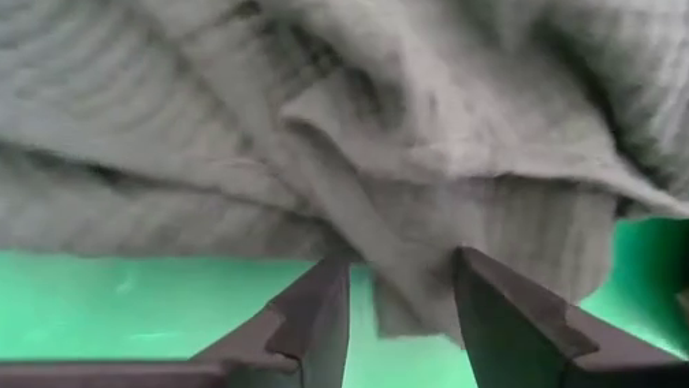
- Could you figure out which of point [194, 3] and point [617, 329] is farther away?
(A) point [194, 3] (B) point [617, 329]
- (A) point [194, 3]
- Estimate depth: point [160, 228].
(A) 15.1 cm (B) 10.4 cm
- (B) 10.4 cm
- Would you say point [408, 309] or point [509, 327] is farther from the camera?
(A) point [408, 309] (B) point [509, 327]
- (A) point [408, 309]
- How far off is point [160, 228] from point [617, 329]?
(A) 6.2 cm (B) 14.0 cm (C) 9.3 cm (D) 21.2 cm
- (C) 9.3 cm
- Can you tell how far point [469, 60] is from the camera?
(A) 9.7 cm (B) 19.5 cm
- (A) 9.7 cm
